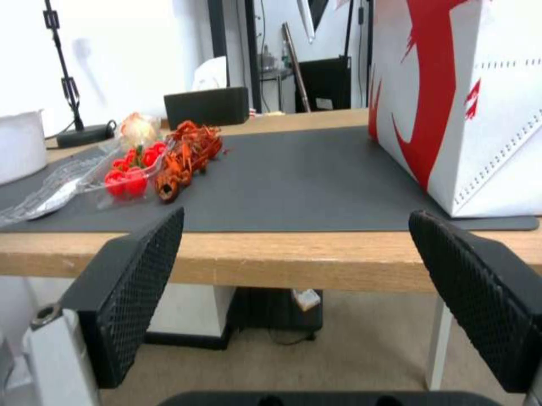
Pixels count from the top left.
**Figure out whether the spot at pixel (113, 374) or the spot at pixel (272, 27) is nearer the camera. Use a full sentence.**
Of the spot at pixel (272, 27) and the spot at pixel (113, 374), nearest the camera position is the spot at pixel (113, 374).

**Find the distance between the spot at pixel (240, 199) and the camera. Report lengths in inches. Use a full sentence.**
In camera coordinates, the spot at pixel (240, 199) has a depth of 13.1 inches.

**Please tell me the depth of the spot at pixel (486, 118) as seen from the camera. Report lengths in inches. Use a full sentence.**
The spot at pixel (486, 118) lies at roughly 8.4 inches from the camera.

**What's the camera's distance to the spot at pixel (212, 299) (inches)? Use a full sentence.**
Along the camera's viewing axis, the spot at pixel (212, 299) is 45.3 inches out.

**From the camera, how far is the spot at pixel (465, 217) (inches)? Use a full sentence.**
Seen from the camera, the spot at pixel (465, 217) lies at a depth of 9.4 inches.

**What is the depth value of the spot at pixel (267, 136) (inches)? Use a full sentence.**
The depth of the spot at pixel (267, 136) is 23.8 inches.

